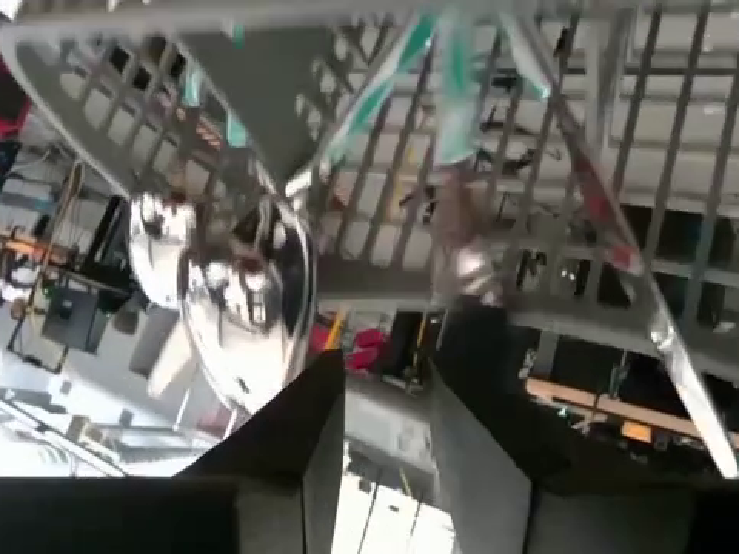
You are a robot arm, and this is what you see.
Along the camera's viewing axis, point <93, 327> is 3405 millimeters out.
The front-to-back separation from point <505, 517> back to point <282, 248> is 74 millimeters.
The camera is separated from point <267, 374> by 148 millimeters.
